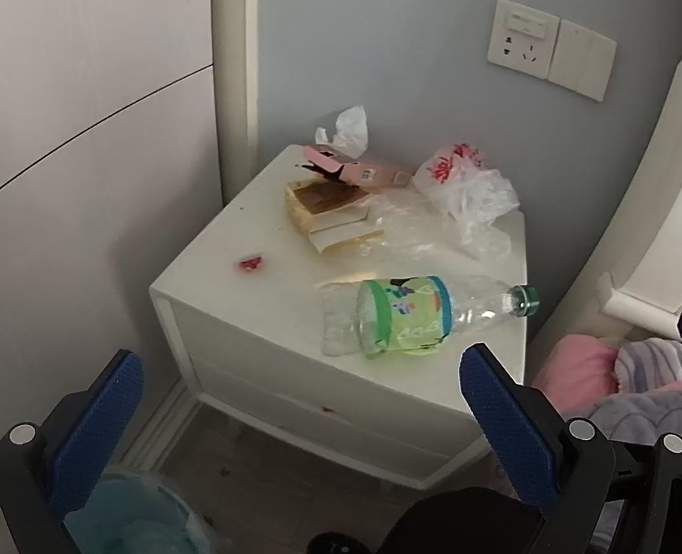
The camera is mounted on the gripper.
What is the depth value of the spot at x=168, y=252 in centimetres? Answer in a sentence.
It's roughly 55.4 centimetres from the lens.
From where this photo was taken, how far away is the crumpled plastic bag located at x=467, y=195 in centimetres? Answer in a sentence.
I'd estimate 42.2 centimetres.
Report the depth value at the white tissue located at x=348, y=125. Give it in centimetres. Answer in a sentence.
It's roughly 52.5 centimetres from the lens.
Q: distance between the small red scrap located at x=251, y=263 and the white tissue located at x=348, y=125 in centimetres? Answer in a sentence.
It comes to 26.2 centimetres.
